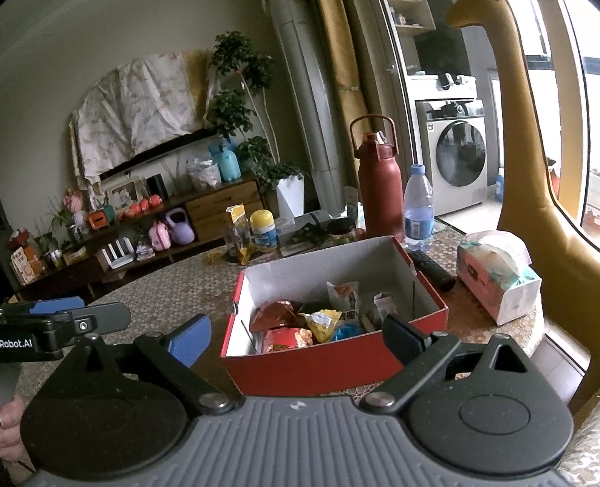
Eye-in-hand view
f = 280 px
[request] What's the distance to the surface at (165, 246) from the camera position, in metres?
[reply] 1.86 meters
[request] What's the distance to the surface at (204, 148) from the camera position, in metres?
[reply] 1.96 meters
[request] What's the distance to the surface at (287, 64) from the camera position, in metres?
[reply] 1.59 meters
[request] What's the distance to the surface at (260, 205) from the camera position, in metres?
[reply] 1.89 meters
[request] What's the distance to the surface at (70, 118) from the camera position, in metres?
[reply] 1.52 meters
